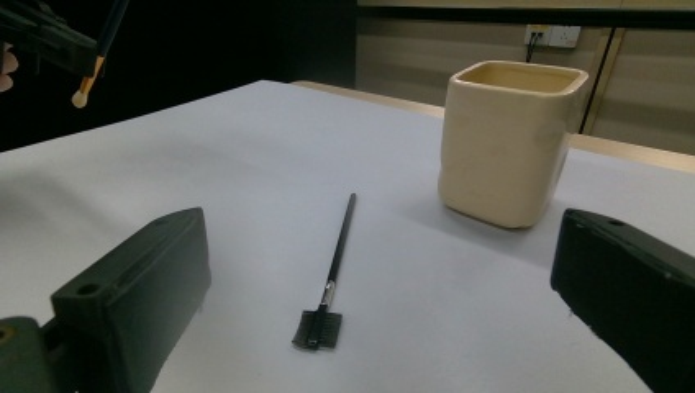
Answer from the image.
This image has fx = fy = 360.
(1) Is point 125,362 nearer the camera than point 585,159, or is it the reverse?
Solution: point 125,362
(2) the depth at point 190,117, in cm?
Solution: 55.4 centimeters
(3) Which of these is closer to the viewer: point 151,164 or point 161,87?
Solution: point 151,164
